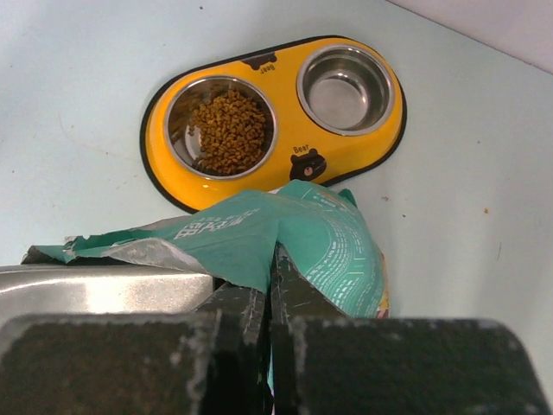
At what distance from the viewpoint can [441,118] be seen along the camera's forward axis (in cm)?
55.7

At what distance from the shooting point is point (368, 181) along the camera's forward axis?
52.1 centimetres

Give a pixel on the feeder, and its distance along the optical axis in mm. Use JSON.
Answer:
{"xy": [351, 151], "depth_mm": 484}

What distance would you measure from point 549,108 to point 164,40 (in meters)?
0.599

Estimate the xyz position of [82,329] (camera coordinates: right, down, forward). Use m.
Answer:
(-0.018, 0.011, 0.034)

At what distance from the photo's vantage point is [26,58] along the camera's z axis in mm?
490

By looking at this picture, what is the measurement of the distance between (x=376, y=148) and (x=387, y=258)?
0.150 metres

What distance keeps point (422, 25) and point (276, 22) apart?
233mm

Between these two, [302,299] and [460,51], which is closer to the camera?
[302,299]

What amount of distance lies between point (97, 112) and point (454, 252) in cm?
52.0

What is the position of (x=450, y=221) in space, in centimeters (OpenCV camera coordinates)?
(24.5, 2.0, 52.6)

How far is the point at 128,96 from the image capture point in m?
0.498

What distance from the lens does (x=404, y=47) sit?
57.4cm

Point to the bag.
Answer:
[324, 234]

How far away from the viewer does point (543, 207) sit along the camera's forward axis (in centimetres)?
55.1

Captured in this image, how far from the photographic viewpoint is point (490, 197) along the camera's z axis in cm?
54.2

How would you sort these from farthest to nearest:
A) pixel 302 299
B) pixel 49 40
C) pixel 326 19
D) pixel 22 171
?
pixel 326 19 > pixel 49 40 > pixel 22 171 > pixel 302 299

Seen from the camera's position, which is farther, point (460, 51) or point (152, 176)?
point (460, 51)

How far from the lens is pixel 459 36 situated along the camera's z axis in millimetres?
591
